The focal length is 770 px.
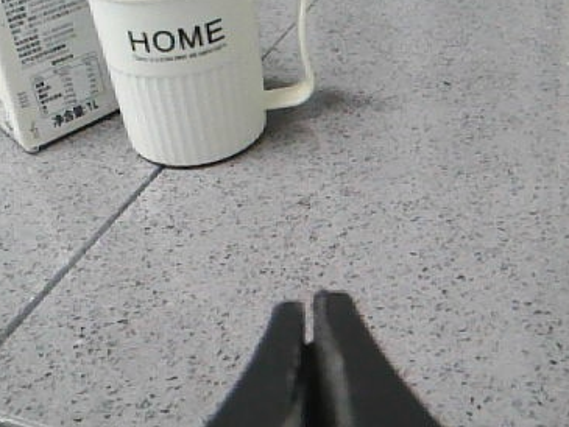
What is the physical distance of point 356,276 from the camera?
1.047 feet

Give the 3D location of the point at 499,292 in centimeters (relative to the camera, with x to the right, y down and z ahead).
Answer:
(8.4, 3.1, 30.3)

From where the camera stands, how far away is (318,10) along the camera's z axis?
0.542 m

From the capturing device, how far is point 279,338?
10.0 centimetres

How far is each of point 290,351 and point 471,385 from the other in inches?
7.50

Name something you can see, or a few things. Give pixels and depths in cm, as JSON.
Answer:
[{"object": "cup", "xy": [189, 49], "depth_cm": 35.3}]

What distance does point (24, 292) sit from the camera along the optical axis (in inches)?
13.14

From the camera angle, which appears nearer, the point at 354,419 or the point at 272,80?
the point at 354,419

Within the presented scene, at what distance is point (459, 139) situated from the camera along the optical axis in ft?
1.284

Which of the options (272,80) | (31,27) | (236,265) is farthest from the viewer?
(272,80)

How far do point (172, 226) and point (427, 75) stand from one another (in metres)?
0.186

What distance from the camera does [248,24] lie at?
36.9 cm

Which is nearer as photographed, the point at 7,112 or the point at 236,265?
the point at 236,265

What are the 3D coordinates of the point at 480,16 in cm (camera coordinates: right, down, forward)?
(13.3, -13.3, 50.6)

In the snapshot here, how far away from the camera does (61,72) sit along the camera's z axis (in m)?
0.411

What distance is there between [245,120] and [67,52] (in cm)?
10.4

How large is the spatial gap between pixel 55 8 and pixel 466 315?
0.840ft

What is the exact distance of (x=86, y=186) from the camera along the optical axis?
1.287 feet
